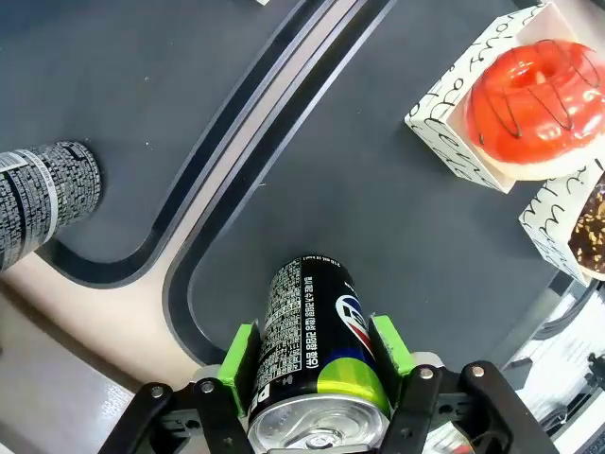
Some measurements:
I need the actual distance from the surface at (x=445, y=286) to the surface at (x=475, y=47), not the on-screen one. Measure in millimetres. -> around 159 mm
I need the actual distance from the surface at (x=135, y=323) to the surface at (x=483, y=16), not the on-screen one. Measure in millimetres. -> around 314 mm
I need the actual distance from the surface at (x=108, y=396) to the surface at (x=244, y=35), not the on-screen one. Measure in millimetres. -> around 294 mm
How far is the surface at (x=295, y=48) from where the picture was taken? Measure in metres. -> around 0.172 m
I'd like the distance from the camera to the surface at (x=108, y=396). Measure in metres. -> around 0.239 m
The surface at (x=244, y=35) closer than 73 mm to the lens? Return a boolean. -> false
